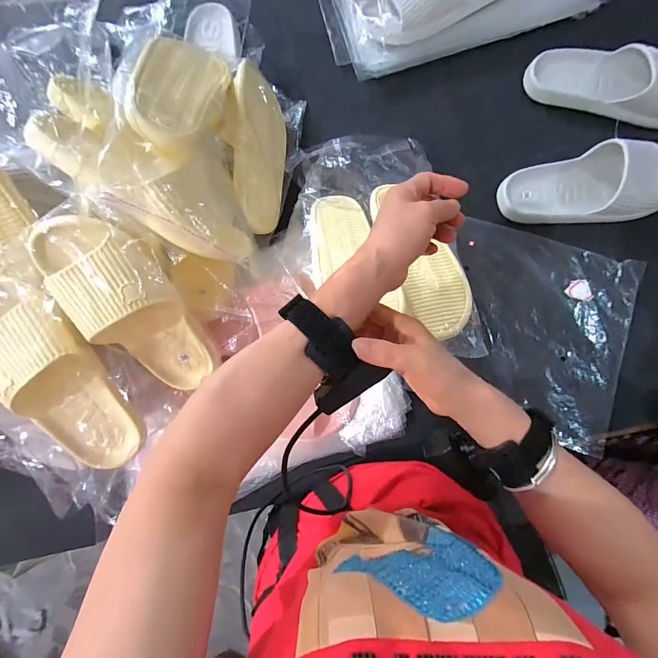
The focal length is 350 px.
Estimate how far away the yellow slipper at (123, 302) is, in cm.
40.1
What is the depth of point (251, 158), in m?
0.501
